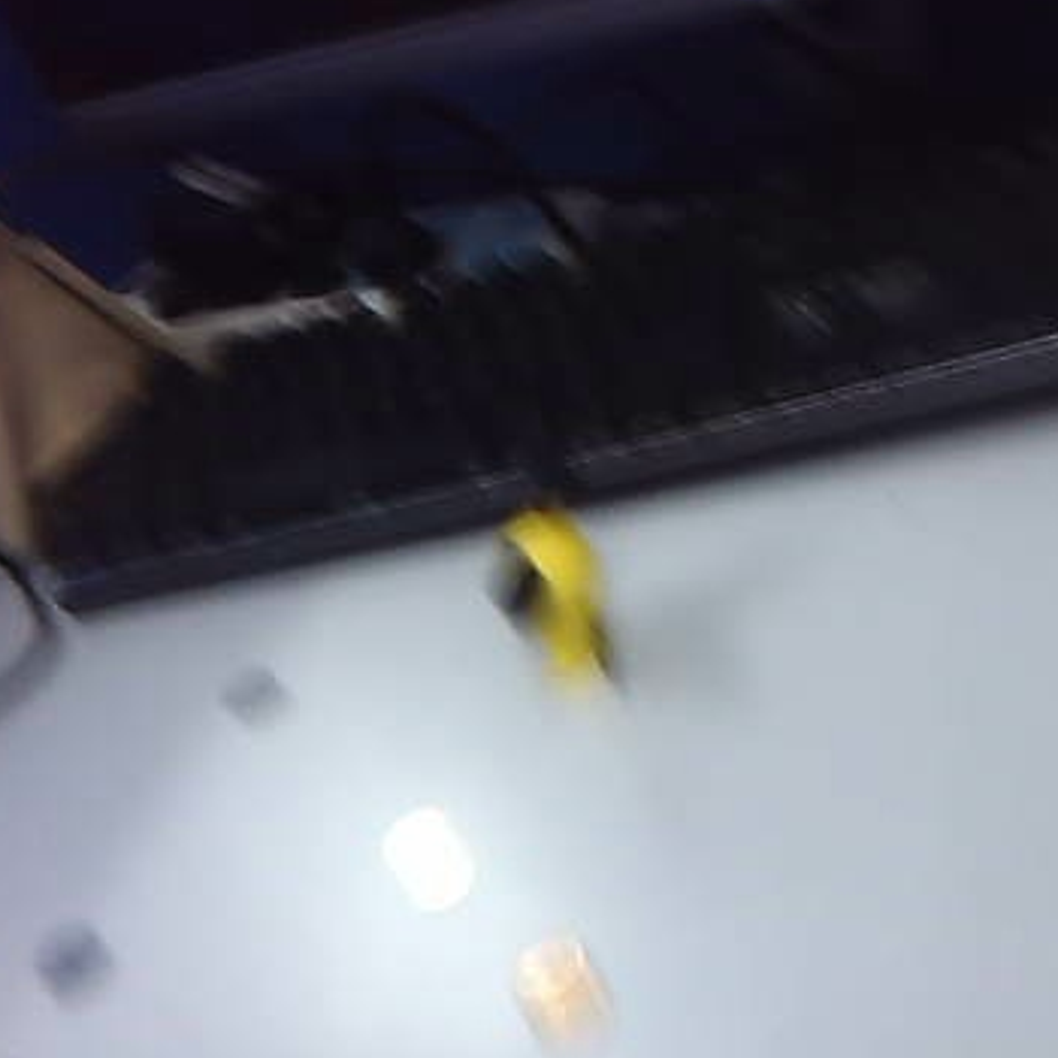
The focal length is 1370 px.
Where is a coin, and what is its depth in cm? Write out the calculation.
Location: (563, 993)
Endpoints: (521, 1011), (599, 971)
Apparent span = √((599 - 521)² + (1011 - 971)²) = 88 px
Physical span ≈ 2.1 cm
Depth = focal length · physical span / apparent span = 1370 · 2.1 / 88 = 32.7 cm
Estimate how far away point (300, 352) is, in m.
0.56
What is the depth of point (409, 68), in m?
0.50
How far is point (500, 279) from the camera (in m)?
0.55
